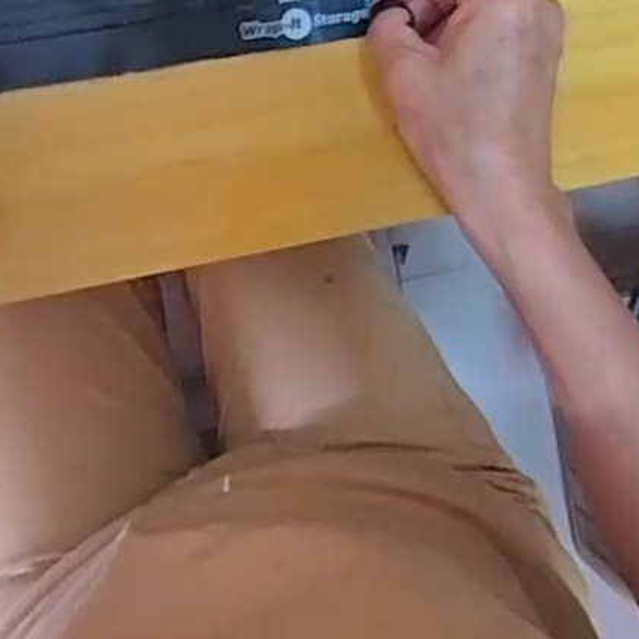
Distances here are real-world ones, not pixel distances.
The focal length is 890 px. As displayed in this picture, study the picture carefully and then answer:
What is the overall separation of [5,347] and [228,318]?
11.7 centimetres

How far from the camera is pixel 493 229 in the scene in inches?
12.86

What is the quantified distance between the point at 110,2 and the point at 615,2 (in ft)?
0.728

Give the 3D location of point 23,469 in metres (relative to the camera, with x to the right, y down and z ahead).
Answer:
(-0.153, 0.075, 0.473)

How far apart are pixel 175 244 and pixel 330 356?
0.420 ft

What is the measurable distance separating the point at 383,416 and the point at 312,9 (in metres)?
0.213

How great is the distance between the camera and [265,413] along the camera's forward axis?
497 millimetres

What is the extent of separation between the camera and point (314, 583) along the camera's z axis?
1.132ft

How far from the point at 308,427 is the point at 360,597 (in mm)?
161

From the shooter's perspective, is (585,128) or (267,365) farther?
(267,365)

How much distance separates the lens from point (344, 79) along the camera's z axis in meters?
0.380

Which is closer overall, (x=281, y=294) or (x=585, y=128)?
(x=585, y=128)

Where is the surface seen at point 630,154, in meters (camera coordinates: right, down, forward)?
(0.138, -0.074, 0.392)

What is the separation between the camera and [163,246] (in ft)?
1.248

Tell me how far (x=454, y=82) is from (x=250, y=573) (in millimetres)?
202

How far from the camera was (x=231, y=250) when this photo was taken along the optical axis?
0.384m

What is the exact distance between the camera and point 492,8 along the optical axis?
317 mm

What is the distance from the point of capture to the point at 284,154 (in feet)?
1.254

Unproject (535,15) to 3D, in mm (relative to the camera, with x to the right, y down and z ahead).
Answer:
(80, -113, 321)

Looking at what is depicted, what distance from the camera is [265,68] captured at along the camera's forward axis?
1.243 feet
